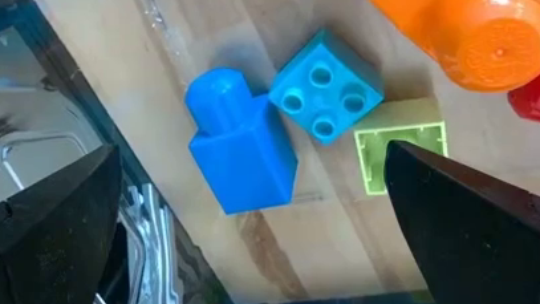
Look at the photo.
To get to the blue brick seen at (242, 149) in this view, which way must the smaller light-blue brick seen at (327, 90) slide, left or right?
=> left
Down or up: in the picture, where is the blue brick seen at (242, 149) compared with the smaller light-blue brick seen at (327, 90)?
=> down
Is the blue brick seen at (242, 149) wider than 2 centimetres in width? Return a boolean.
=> true
